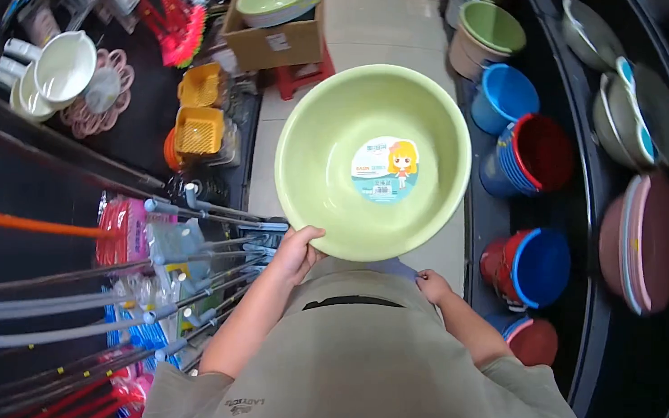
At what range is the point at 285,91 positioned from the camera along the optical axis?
1516 mm

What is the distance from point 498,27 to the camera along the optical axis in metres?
1.128

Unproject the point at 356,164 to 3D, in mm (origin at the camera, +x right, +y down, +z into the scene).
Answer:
(44, -93, 573)

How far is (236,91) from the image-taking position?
1321 mm

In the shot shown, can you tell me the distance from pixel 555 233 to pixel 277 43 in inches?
55.65

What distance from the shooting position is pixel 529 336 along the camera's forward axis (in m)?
0.882

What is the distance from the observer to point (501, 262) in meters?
0.962

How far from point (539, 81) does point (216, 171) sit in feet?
5.771

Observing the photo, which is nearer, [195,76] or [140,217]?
[140,217]

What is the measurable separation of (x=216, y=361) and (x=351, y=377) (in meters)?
0.250

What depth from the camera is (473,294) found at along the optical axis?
1.260 m

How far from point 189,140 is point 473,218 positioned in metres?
1.510

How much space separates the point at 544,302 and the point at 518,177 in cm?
55.3

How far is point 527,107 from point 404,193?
3.828 ft

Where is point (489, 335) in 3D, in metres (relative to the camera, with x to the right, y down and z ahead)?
(0.244, 0.207, 0.363)

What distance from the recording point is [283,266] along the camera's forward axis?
0.435 m

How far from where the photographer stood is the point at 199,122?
122.3 centimetres

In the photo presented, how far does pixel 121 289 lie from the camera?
0.779 metres

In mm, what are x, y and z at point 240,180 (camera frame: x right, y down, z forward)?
(-509, -152, 1441)
